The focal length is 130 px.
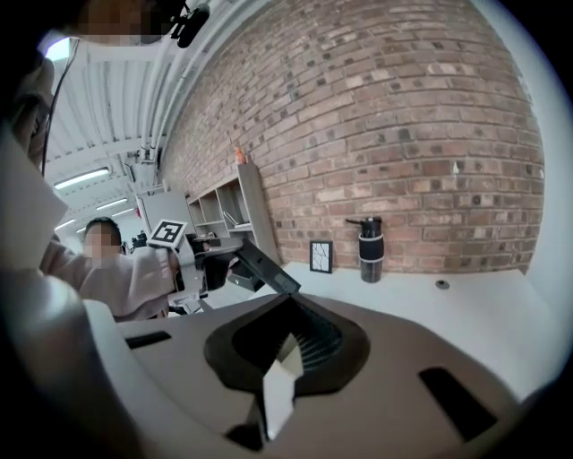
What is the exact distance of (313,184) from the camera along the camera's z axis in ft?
1.841

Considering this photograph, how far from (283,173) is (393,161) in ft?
1.521

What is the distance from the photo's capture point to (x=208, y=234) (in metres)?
1.191

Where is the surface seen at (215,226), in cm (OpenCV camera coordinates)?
(-69.0, -2.4, 117.0)

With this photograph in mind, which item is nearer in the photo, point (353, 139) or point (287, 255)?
point (353, 139)

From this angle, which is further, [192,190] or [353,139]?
[192,190]

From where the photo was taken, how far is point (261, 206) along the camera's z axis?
0.730m

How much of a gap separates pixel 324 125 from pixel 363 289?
648 millimetres

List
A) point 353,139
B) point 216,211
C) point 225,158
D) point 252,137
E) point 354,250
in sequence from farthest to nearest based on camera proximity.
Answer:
point 216,211 > point 225,158 > point 252,137 > point 354,250 > point 353,139

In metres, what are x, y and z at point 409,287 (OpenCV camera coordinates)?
(0.442, 0.215, 0.382)

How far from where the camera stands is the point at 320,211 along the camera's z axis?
585mm

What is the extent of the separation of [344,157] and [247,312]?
0.548 meters

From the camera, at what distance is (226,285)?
2.285 feet

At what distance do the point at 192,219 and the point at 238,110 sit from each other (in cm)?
135.8

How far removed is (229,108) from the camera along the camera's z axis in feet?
2.184

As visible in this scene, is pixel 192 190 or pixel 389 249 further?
pixel 192 190

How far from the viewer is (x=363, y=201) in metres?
0.473

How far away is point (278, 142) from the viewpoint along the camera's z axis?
579mm

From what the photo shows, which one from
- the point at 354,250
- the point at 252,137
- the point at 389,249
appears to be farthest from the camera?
the point at 252,137

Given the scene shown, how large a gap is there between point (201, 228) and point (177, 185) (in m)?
1.221

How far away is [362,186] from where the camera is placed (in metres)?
0.457

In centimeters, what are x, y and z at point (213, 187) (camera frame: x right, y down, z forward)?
(-47.9, -25.9, 77.1)

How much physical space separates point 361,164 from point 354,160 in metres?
0.029
